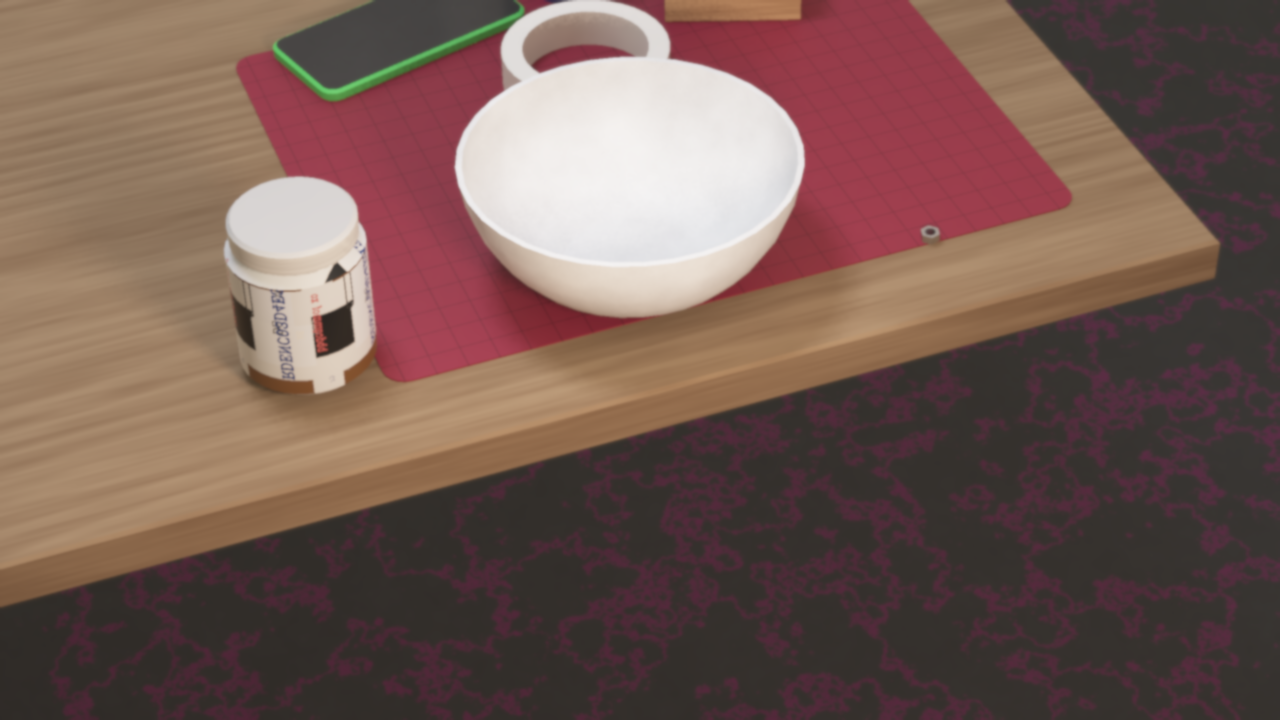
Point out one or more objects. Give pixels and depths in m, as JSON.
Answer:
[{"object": "nut", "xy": [930, 235], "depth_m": 1.484}, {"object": "jar", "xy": [300, 286], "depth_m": 1.346}]

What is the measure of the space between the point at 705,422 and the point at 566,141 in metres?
1.072

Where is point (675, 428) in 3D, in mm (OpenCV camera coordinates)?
(34, 65, 2551)

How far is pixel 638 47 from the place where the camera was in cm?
162.1

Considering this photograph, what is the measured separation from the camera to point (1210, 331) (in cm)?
264.5

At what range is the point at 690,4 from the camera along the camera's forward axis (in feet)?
5.402

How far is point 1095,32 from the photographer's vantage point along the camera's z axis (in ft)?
9.977

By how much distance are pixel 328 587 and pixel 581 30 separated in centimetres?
90.1

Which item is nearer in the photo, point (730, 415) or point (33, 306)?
point (33, 306)

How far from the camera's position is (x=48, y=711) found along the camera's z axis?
2.293 metres

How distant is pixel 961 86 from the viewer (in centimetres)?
160.0

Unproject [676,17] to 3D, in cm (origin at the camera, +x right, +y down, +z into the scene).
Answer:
(2.3, -21.2, 165.3)

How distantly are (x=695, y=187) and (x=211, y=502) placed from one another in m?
0.339

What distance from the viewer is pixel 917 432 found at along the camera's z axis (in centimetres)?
254.1

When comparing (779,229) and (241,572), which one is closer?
(779,229)

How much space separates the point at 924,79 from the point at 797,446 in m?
0.957

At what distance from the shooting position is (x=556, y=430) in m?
1.391

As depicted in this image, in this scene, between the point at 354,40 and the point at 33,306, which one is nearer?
the point at 33,306
